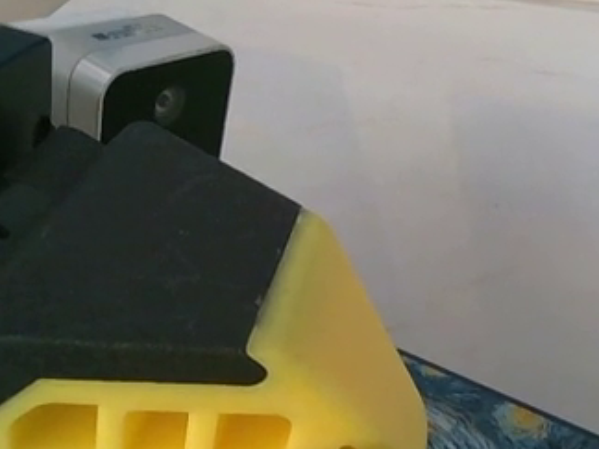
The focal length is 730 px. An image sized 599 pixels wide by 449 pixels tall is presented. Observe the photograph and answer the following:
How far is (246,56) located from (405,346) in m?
0.298

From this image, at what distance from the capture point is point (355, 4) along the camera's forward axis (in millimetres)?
572

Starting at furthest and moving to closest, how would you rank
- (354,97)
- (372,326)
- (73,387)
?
(354,97), (372,326), (73,387)

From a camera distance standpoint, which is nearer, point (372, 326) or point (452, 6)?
point (372, 326)

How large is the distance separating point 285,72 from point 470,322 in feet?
0.853

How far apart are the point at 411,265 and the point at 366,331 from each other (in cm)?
27.8

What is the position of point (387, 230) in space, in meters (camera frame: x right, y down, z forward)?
(0.049, 0.003, 0.402)

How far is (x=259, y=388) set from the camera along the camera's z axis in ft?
0.285

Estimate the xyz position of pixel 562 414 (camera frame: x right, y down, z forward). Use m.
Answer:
(0.113, 0.082, 0.302)

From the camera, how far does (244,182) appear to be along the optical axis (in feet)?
0.377

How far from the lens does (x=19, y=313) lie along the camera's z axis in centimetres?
8.0

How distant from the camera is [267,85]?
52.8 cm

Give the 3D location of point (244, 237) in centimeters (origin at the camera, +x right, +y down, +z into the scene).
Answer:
(-0.7, 0.2, 10.3)

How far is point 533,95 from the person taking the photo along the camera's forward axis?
1.464ft

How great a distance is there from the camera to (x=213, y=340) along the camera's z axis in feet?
0.275

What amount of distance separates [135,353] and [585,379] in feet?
0.906

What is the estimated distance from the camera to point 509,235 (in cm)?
37.6

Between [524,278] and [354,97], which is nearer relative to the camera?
[524,278]

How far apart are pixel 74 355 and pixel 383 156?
377 millimetres

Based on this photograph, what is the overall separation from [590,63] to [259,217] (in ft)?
1.332

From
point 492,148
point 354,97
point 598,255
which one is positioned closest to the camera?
point 598,255

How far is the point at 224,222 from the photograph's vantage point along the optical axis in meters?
0.104
